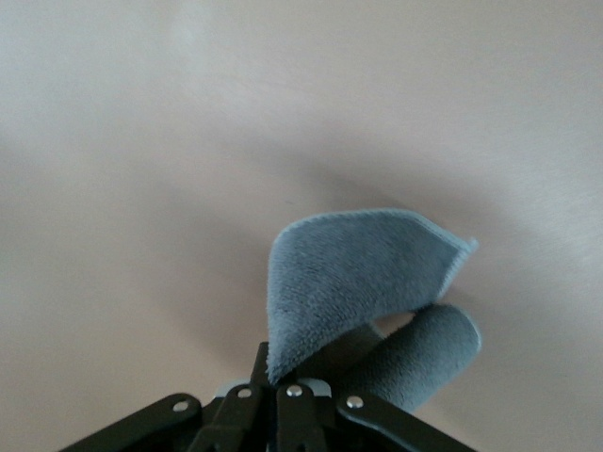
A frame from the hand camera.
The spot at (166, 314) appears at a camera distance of 406 millimetres.
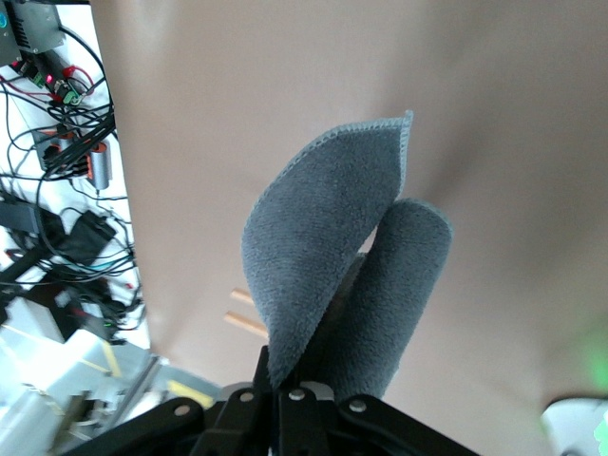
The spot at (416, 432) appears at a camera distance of 96 millimetres.
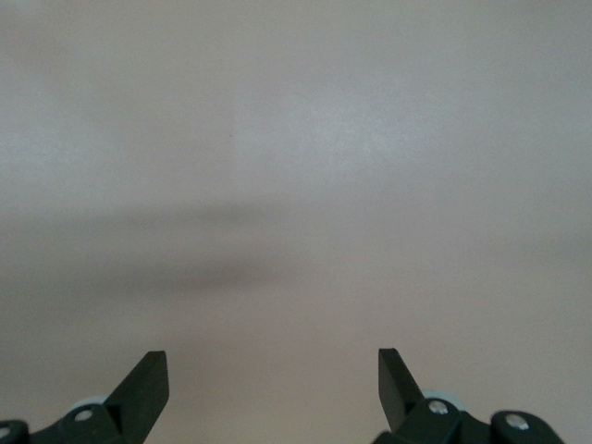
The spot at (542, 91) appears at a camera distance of 532 millimetres.
